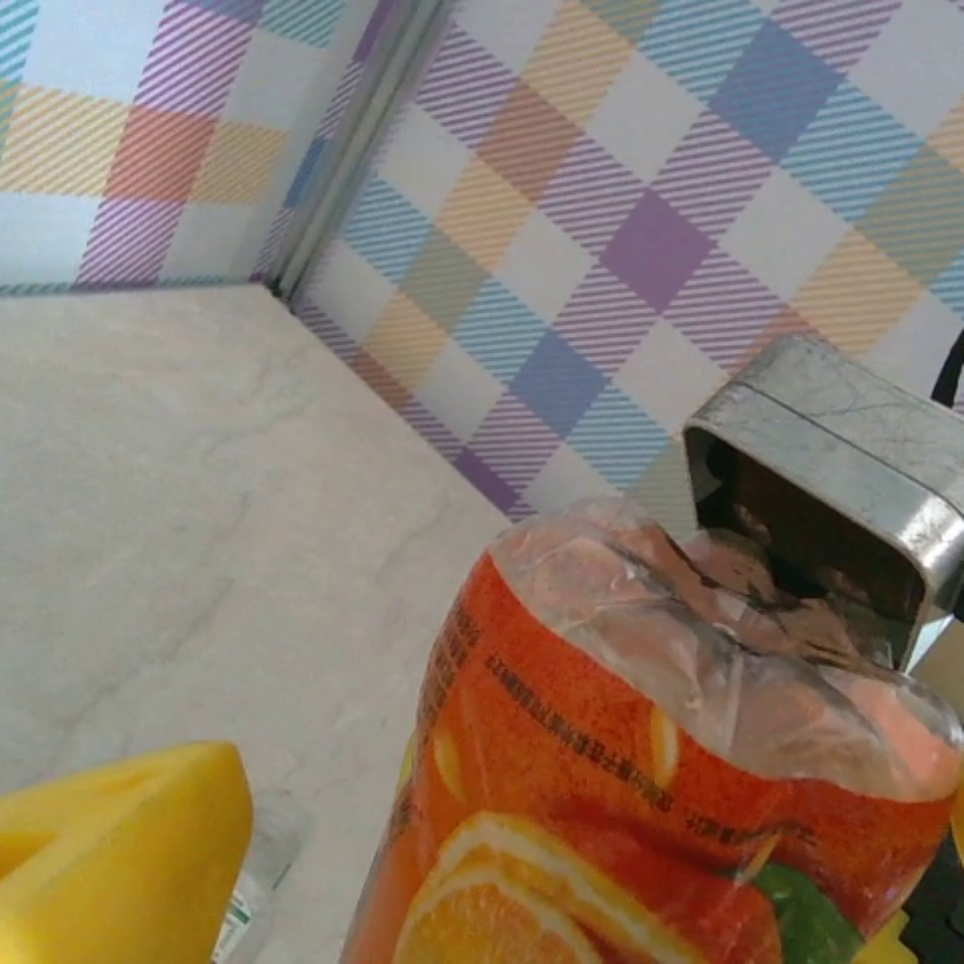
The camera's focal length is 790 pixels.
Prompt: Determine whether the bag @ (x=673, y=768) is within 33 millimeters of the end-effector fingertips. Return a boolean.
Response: true

